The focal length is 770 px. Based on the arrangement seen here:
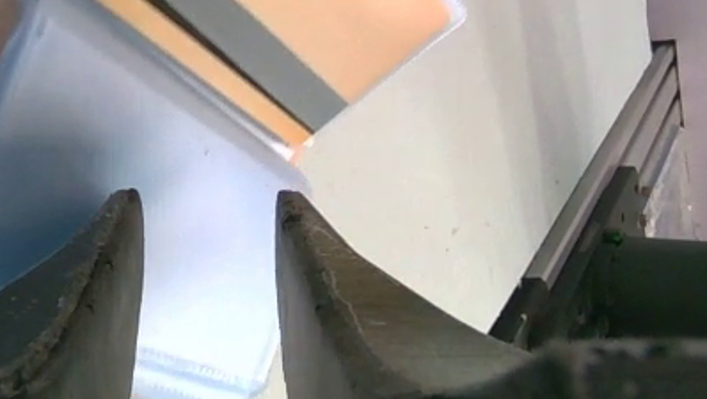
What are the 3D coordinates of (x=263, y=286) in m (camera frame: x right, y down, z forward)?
(-0.023, 0.021, 0.190)

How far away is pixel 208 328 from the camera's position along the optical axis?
176 millimetres

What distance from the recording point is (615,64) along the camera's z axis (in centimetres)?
53.3

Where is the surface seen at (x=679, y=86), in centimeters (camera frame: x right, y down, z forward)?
(27.6, -10.1, 70.8)

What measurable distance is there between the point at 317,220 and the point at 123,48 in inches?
2.18

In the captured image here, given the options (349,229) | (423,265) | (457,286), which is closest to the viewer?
(349,229)

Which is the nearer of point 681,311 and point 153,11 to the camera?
point 153,11

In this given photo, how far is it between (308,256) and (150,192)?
6.1 centimetres

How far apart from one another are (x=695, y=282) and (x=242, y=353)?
1.009ft

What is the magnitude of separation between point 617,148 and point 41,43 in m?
0.45

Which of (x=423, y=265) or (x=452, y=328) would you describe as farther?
(x=423, y=265)

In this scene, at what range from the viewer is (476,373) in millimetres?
72

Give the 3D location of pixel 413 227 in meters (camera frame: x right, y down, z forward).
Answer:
(0.020, 0.010, 0.286)

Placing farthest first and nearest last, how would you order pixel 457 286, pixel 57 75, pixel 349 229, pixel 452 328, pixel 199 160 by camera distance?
1. pixel 457 286
2. pixel 349 229
3. pixel 199 160
4. pixel 57 75
5. pixel 452 328

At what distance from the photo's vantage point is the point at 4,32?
0.13 meters

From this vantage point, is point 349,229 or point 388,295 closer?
point 388,295

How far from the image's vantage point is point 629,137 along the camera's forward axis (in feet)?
1.82

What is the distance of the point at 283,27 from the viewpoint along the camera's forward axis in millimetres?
172

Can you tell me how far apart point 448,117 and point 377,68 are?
119 millimetres

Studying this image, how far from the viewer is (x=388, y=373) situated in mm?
66

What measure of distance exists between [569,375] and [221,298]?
149mm

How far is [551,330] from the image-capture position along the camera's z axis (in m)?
0.39

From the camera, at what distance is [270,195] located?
0.19 meters
